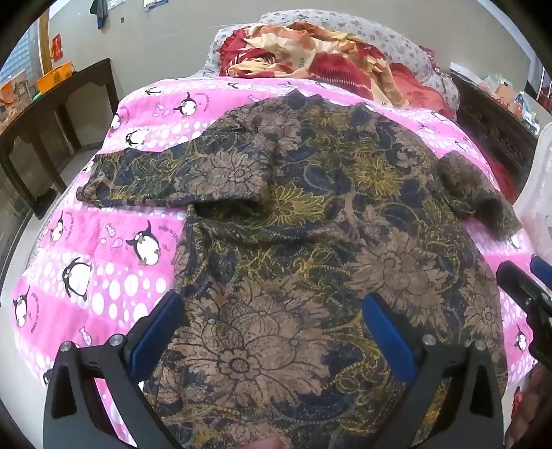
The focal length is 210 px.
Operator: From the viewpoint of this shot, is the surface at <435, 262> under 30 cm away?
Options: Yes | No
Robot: Yes
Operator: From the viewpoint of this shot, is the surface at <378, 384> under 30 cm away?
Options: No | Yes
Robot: Yes
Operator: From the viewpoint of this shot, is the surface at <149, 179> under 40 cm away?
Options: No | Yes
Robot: Yes
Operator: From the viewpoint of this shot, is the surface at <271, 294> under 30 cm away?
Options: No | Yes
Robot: Yes
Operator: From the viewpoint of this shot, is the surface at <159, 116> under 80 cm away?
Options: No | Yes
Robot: Yes
